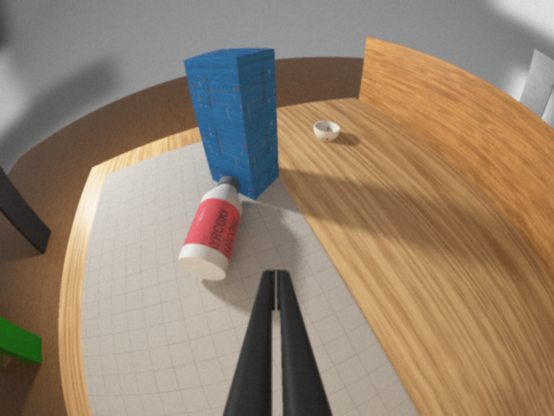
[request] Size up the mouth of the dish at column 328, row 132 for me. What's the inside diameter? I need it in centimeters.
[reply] 4.7
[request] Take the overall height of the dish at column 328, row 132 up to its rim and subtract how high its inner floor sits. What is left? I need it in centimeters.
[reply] 2.0
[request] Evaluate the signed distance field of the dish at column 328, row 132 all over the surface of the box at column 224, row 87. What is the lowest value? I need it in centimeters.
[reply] 13.5
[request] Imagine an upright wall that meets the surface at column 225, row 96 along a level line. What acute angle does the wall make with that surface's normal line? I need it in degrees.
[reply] 90
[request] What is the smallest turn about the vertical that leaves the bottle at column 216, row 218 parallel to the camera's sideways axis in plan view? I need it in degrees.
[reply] 84
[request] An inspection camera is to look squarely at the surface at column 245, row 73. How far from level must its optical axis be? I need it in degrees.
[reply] 0
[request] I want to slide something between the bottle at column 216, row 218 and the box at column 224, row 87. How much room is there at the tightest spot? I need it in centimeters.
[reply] 0.4
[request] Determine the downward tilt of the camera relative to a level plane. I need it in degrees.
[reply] 48
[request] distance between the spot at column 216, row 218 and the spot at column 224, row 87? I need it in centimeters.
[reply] 13.6
